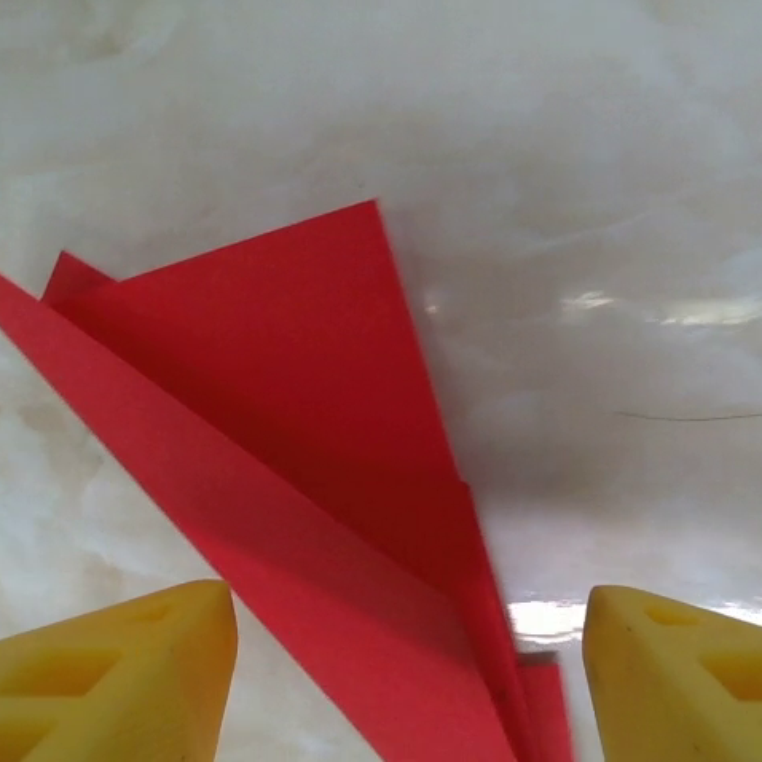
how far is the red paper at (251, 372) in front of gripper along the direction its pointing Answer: roughly 4.3 cm
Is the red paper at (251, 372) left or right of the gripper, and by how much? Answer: left: 3.2 cm
